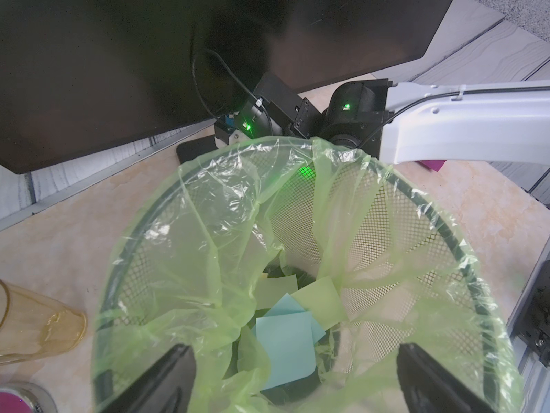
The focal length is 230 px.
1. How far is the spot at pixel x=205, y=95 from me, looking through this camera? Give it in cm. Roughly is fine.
Roughly 29 cm.
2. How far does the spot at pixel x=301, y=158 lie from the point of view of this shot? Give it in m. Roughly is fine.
Roughly 0.19 m.
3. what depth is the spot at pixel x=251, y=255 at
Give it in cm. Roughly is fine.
Roughly 24 cm.
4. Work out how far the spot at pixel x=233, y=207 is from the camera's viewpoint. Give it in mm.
Roughly 185 mm.
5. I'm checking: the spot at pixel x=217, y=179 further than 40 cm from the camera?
No.
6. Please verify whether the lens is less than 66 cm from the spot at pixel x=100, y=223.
Yes.
